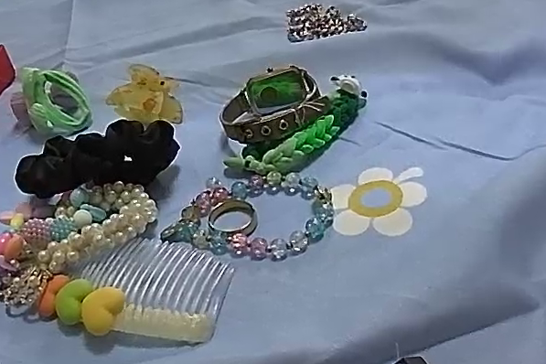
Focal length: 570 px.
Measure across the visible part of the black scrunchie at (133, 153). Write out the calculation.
Physical size ≈ 8.6 cm
Edge pixels: (17, 167), (178, 146)
Apparent size = sqrt((178 - 17)^2 + (167 - 146)^2) = 162 px
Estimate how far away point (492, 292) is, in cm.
19.1
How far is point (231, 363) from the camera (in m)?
0.200
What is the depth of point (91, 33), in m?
0.445
